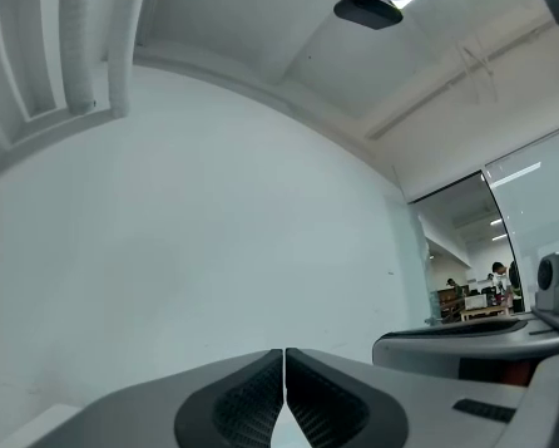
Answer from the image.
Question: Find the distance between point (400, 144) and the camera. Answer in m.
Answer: 2.102 meters.

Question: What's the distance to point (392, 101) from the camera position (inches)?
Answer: 75.1 inches.

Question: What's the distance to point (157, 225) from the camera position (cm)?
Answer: 60.5 centimeters.

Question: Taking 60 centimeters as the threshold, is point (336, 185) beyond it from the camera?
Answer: Yes.

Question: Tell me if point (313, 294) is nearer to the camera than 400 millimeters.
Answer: No.

